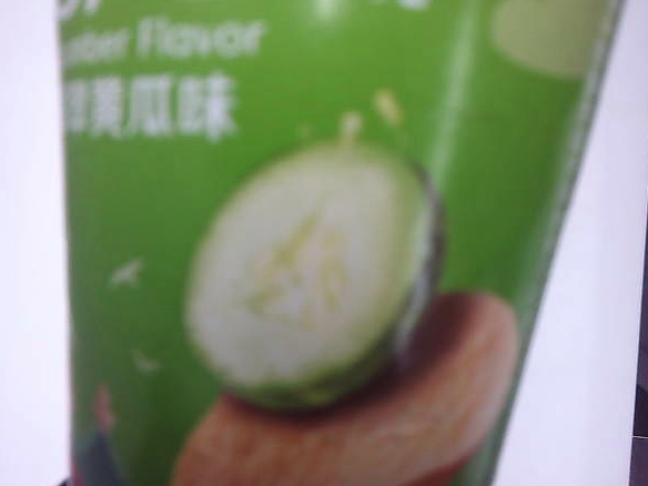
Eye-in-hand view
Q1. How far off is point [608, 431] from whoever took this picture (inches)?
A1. 11.1 in, roughly.

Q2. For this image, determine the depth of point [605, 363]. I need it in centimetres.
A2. Its depth is about 28.3 cm.

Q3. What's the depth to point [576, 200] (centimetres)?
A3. Point [576, 200] sits about 28.4 cm away.

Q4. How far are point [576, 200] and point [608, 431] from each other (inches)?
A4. Best guess: 5.1 in.

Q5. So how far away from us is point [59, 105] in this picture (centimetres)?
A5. About 32.3 cm from the camera.

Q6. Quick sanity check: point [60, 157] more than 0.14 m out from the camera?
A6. yep

